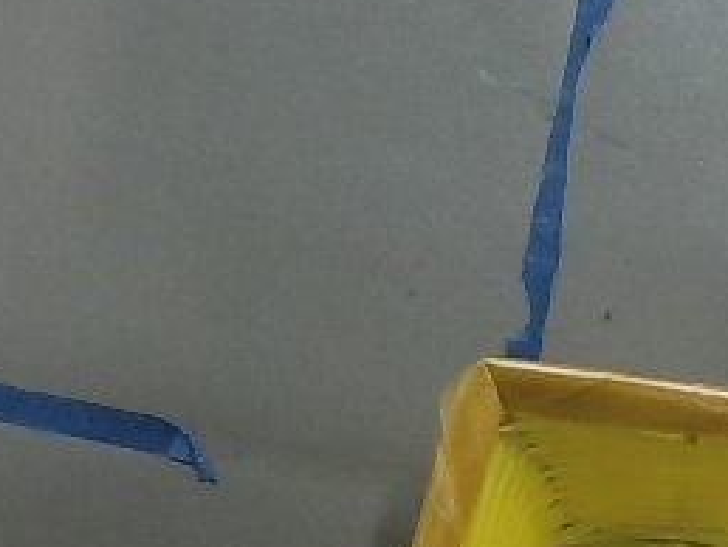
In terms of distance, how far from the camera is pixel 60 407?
0.370 meters

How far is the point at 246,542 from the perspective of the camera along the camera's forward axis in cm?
36.2

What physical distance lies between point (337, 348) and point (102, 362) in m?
0.065

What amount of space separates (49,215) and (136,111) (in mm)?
38

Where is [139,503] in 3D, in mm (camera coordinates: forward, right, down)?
(365, -61, 62)

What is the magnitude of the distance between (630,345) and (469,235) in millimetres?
55

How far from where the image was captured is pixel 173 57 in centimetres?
38.0

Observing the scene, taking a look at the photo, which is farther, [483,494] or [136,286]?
[136,286]

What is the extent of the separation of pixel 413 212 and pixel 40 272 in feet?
0.346

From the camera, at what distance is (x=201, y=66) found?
0.379m

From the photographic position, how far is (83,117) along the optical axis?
14.96 inches

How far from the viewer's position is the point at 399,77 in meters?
0.374

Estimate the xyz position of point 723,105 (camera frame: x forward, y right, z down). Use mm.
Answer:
(366, 103, -48)

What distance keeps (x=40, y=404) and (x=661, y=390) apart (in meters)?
0.175

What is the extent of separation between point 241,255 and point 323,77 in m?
0.056

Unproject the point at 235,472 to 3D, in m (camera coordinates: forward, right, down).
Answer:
(0.364, -0.035, 0.054)

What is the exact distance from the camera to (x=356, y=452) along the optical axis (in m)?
0.362

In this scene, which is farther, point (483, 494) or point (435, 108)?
point (435, 108)

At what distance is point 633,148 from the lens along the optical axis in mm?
367

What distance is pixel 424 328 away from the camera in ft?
1.197
